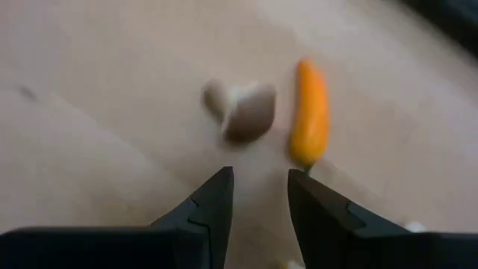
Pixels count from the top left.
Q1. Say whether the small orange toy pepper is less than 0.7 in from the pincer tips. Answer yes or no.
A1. no

